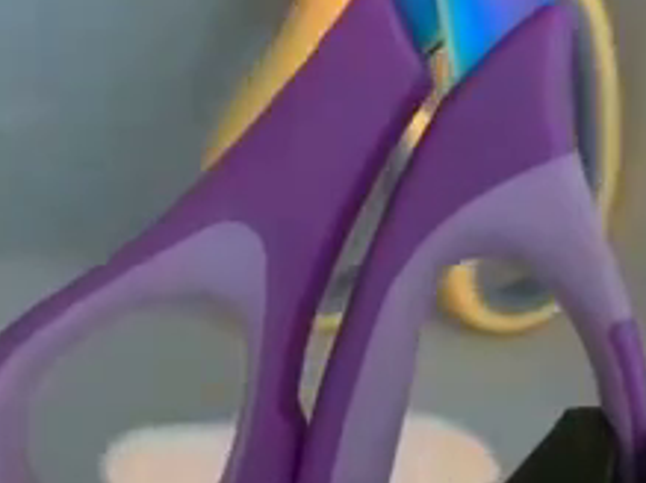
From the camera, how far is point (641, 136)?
16.4 centimeters.
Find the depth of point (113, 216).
17.2 centimeters.
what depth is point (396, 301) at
9.7 centimeters.
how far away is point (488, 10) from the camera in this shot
9.8 centimeters.
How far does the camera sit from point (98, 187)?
17.0 centimeters.
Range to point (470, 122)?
9.5 centimeters.
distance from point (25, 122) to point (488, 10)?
9.1 centimeters.
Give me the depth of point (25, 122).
16.3 centimeters.
